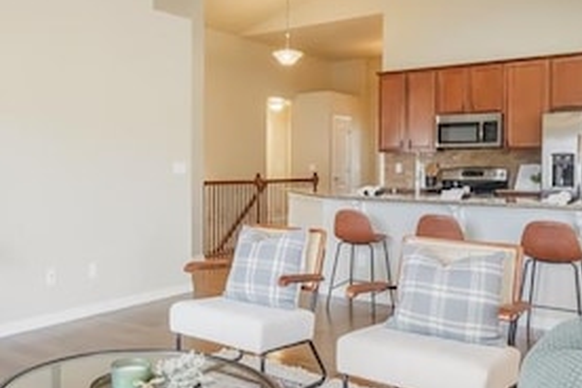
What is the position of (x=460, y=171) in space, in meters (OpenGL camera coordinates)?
(2.05, 0.30, -8.71)

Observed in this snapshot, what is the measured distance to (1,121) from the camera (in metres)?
4.32

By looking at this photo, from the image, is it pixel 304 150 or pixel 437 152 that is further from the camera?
pixel 304 150

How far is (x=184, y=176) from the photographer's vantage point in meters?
6.17

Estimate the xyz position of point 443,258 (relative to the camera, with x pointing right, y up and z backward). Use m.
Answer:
(0.71, -0.31, -3.36)

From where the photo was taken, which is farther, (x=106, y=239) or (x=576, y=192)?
(x=576, y=192)

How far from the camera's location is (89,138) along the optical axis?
5.06 metres

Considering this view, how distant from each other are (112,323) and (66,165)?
1281mm

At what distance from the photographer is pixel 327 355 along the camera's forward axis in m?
4.26

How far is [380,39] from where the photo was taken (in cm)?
1062

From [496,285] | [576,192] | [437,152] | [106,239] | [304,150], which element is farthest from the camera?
[304,150]

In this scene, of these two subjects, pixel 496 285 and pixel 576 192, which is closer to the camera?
pixel 496 285

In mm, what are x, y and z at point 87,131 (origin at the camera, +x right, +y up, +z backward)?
(-1657, 505, -5043)

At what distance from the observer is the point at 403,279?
10.8 ft

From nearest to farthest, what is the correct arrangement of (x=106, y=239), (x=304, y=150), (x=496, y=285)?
(x=496, y=285), (x=106, y=239), (x=304, y=150)

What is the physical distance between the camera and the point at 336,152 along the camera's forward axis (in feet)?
38.0

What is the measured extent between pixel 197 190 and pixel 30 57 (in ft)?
12.1

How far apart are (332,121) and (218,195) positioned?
9.80 ft

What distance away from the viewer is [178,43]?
597 centimetres

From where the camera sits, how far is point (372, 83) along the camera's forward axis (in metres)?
12.6

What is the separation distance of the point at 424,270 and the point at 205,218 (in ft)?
20.3

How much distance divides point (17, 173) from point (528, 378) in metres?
3.72

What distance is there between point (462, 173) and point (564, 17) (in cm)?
209
